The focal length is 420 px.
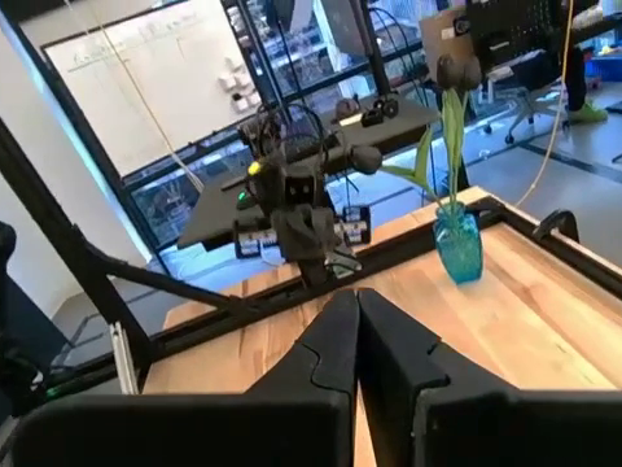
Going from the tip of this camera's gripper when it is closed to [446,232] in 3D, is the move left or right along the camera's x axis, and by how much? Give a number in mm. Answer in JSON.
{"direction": "right", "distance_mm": 197}

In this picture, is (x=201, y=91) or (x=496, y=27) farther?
(x=201, y=91)

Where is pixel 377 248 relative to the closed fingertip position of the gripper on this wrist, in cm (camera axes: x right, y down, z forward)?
(12.3, 1.1, 74.4)

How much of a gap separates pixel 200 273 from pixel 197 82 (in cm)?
136.4

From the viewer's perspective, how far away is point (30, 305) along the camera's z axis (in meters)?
2.85

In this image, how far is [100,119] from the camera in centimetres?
279.1

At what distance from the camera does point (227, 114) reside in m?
3.10

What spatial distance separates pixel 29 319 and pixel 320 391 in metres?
3.34

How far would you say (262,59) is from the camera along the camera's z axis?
3259 millimetres

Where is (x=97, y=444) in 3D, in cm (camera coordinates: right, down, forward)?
(-1.8, 1.8, 3.7)

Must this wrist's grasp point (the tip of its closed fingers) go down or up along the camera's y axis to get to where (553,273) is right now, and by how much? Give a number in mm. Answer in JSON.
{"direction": "down", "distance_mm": 41}

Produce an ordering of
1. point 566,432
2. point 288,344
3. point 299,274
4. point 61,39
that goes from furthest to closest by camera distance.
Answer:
point 61,39 → point 299,274 → point 288,344 → point 566,432

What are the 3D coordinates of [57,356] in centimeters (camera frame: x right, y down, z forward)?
(-172.9, 83.6, 289.6)

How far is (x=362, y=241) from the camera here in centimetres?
58.6

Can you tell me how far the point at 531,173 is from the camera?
9.078 ft

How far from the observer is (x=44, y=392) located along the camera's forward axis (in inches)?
32.72

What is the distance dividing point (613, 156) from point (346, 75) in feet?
6.68

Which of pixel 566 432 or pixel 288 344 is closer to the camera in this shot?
pixel 566 432

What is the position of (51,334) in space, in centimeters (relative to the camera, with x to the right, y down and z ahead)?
(-178.6, 69.1, 291.9)

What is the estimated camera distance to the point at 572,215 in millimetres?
681

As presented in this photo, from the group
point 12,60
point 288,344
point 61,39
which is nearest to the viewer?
point 288,344

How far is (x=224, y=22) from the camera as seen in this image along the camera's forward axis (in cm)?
296.6

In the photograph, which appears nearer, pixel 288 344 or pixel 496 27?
pixel 288 344

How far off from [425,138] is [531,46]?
2091 mm

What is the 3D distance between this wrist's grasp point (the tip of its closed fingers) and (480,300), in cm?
58.2

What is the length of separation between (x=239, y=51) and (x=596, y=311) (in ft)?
9.87

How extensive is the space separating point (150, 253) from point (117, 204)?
0.49 metres
